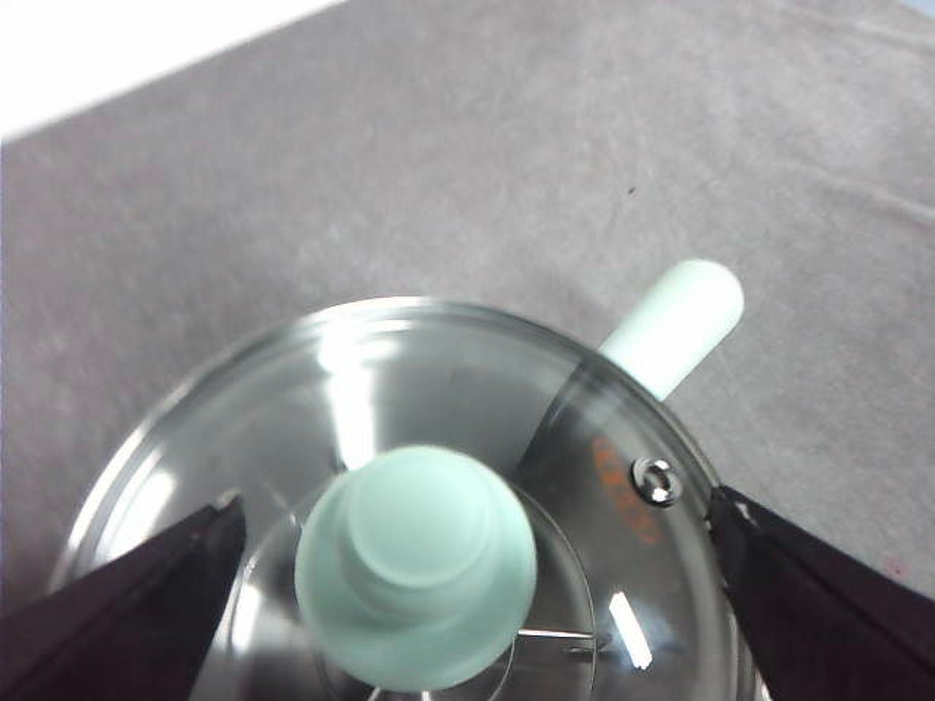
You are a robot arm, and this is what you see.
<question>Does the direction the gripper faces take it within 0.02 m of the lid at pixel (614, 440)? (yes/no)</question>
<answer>No</answer>
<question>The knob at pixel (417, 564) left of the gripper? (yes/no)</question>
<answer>Yes</answer>
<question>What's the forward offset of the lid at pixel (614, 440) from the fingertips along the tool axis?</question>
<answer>Approx. 0.056 m</answer>
